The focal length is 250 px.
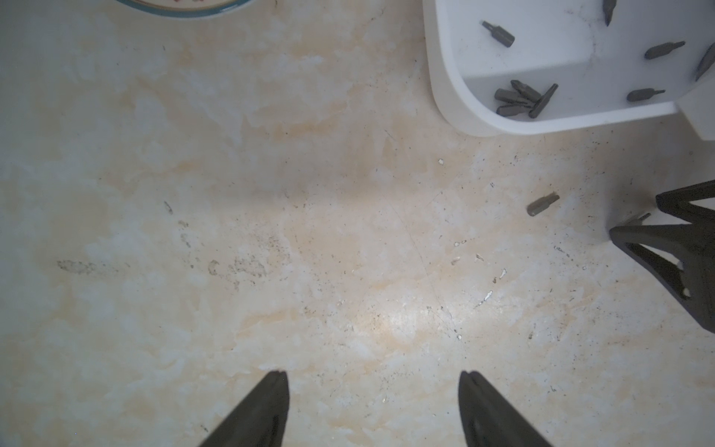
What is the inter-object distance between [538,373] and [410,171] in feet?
0.676

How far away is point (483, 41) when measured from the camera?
17.8 centimetres

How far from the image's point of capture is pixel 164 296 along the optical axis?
0.210 m

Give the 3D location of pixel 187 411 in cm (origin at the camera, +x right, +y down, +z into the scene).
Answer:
(-16.0, 15.5, 22.8)

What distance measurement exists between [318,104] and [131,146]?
0.478ft

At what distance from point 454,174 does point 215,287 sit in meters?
0.213

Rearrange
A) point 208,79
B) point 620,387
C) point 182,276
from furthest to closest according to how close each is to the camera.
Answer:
point 620,387 > point 182,276 > point 208,79

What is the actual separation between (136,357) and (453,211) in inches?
11.69

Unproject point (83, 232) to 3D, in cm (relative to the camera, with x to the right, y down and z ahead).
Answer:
(-22.4, 0.1, 20.0)

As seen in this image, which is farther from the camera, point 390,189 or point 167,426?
point 167,426

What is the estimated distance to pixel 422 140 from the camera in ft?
0.628

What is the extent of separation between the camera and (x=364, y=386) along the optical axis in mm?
225

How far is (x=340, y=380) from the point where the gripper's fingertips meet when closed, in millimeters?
151

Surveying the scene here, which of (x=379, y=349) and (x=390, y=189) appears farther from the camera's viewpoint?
(x=379, y=349)

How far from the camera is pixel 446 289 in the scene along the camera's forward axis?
212mm

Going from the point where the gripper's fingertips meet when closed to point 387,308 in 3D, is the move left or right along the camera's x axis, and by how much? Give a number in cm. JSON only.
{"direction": "right", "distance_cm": 2.1}

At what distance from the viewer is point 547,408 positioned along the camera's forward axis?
0.760 ft

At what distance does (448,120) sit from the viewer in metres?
0.180

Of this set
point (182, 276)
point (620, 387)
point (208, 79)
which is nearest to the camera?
point (208, 79)

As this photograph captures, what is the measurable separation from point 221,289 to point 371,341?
133 mm

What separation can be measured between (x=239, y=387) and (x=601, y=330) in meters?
0.324

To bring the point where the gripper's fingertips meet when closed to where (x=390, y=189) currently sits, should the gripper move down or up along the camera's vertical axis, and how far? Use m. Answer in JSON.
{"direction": "up", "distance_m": 0.081}

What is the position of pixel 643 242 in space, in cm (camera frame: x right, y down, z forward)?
(18.0, 0.7, 15.9)

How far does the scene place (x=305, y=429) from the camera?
23.2 cm

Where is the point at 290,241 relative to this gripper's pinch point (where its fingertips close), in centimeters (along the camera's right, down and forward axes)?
(-5.8, -4.2, 10.8)

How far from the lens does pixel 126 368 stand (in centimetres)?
22.1

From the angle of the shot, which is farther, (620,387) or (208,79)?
(620,387)
